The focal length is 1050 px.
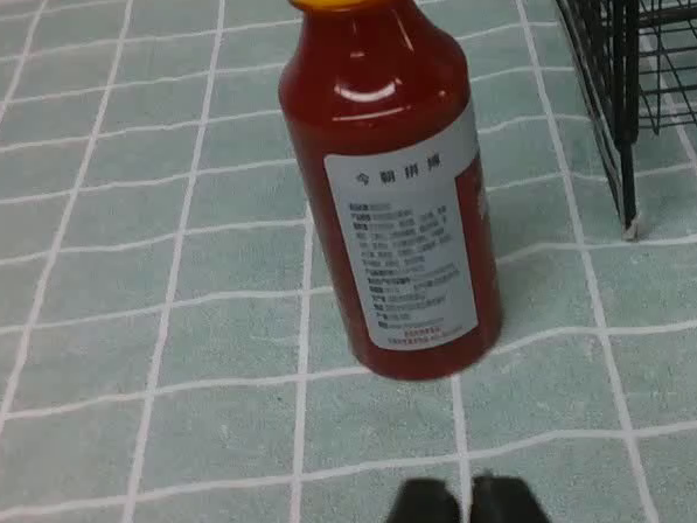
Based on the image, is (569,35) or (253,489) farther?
(569,35)

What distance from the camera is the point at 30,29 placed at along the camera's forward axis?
0.554m

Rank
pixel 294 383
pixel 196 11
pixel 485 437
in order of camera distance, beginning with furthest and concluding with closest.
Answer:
pixel 196 11, pixel 294 383, pixel 485 437

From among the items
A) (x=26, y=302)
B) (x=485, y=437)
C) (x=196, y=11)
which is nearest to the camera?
(x=485, y=437)

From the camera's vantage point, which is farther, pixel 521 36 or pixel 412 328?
pixel 521 36

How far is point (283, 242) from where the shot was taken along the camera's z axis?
384mm

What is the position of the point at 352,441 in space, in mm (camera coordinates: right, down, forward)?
(1, 52, 306)

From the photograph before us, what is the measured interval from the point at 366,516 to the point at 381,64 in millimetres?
120

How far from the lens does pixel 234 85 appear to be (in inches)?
18.74

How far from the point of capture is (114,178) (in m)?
0.437

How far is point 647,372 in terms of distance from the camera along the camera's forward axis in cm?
30.4

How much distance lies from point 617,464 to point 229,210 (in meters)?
0.186

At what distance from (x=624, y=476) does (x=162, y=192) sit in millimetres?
223

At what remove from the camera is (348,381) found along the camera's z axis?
32.5 cm

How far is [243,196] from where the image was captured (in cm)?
41.1

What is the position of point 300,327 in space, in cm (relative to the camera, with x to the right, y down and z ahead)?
(-1.6, 2.2, 34.8)

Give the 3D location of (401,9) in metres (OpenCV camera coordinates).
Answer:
(0.013, -0.061, 0.258)

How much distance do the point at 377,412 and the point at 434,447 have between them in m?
0.023

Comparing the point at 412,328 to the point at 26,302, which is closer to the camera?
the point at 412,328

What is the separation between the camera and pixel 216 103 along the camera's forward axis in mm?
468

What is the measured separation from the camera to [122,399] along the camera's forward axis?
33.8cm

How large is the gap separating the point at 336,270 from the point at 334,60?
68 millimetres

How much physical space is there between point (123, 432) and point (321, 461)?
66 mm
